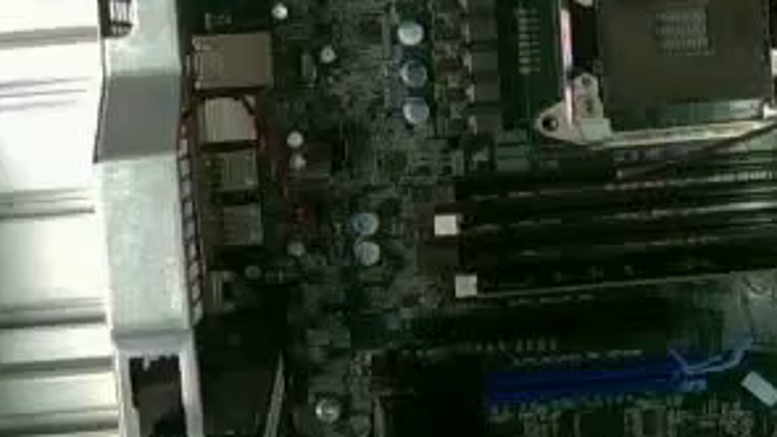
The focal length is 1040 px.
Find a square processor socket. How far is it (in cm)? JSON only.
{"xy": [678, 11], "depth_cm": 35.2}
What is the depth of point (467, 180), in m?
0.350
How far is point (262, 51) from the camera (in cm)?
32.3
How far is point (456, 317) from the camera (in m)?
0.355
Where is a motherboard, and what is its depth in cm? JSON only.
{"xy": [638, 117], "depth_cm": 35.4}
